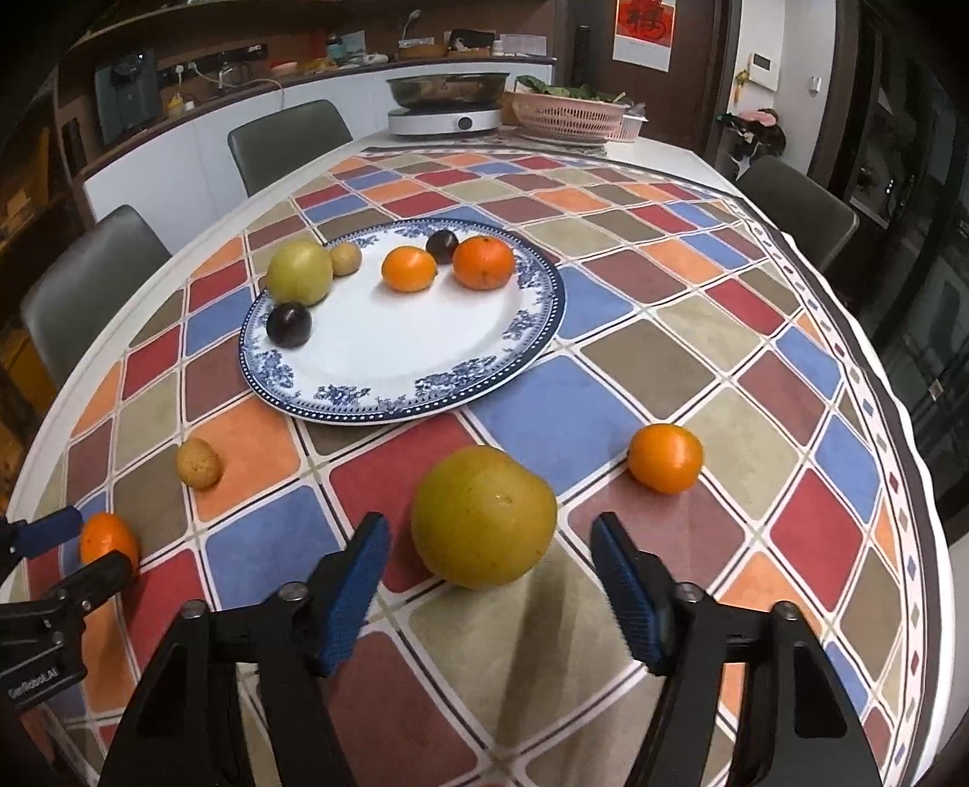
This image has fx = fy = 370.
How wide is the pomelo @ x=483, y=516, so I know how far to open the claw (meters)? 0.047
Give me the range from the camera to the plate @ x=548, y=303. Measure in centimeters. 21.7
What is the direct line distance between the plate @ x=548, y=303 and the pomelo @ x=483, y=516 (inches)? 6.0
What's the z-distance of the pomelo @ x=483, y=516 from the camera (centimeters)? 10.8
